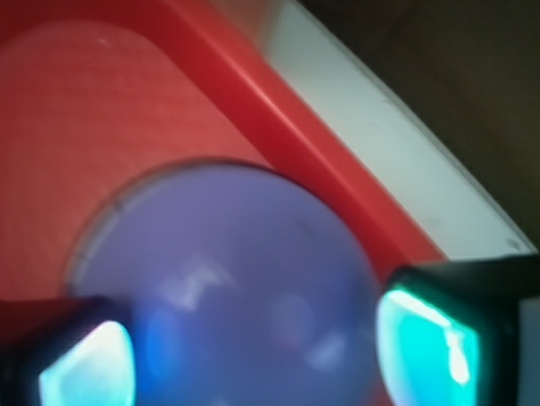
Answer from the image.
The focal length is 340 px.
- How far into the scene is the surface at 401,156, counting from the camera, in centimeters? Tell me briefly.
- The surface at 401,156 sits 13.0 centimetres from the camera.
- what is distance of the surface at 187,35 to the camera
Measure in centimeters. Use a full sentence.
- The picture puts the surface at 187,35 at a depth of 10.4 centimetres.
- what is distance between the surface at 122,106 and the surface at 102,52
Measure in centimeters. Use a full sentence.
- The surface at 122,106 and the surface at 102,52 are 2.1 centimetres apart.
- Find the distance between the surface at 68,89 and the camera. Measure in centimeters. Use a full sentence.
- Relative to the camera, the surface at 68,89 sits at a depth of 10.4 centimetres.
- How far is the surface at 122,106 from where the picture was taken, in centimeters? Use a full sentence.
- Looking through the camera, the surface at 122,106 is about 10.7 centimetres away.
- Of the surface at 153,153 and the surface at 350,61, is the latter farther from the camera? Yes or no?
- yes
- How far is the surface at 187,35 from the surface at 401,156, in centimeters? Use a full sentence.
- The 3D distance between the surface at 187,35 and the surface at 401,156 comes to 8.9 centimetres.
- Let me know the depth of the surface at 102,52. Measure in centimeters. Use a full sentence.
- Judging by eye, the surface at 102,52 is 10.8 centimetres from the camera.
